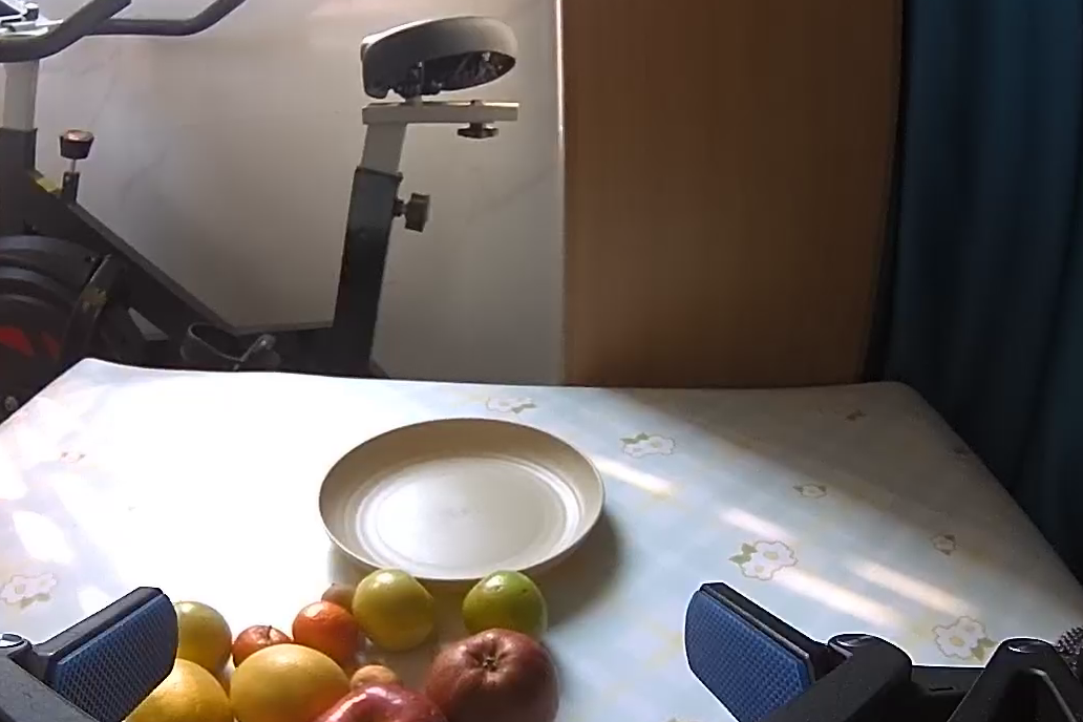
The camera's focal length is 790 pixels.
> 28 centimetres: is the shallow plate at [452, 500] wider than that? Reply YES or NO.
NO
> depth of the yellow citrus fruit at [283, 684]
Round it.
35 centimetres
